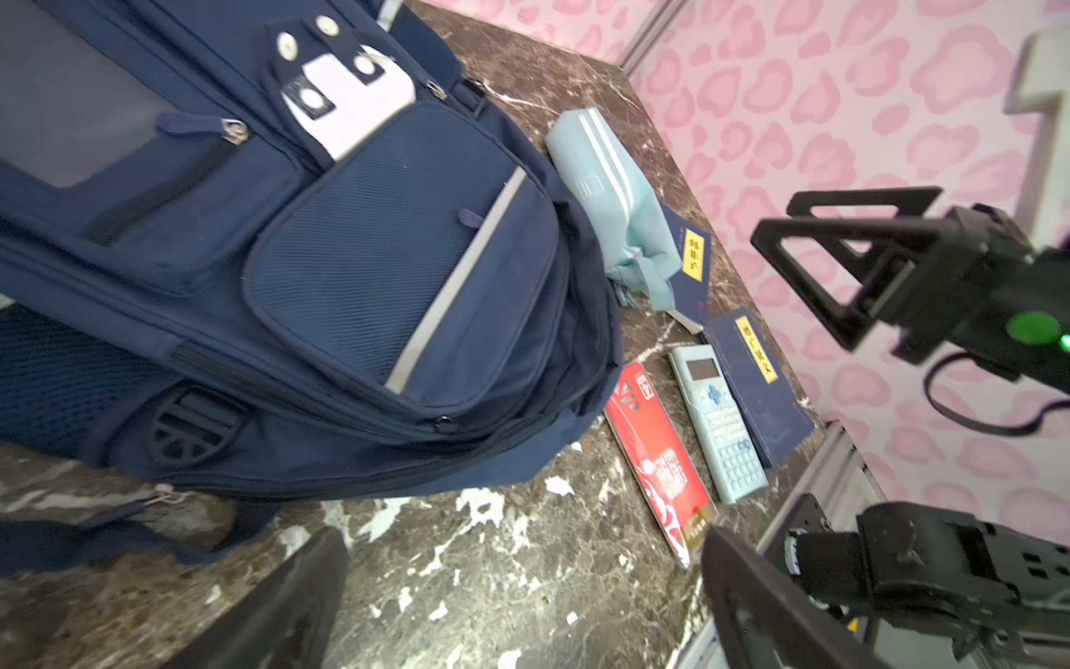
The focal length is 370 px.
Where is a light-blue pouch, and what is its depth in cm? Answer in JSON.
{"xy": [603, 177], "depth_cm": 43.0}
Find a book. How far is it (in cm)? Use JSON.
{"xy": [689, 282], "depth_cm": 51.2}
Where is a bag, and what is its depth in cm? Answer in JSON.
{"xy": [314, 310], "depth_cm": 20.6}
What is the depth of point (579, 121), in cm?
46.1
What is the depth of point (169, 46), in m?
0.225
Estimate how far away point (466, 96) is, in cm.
36.4
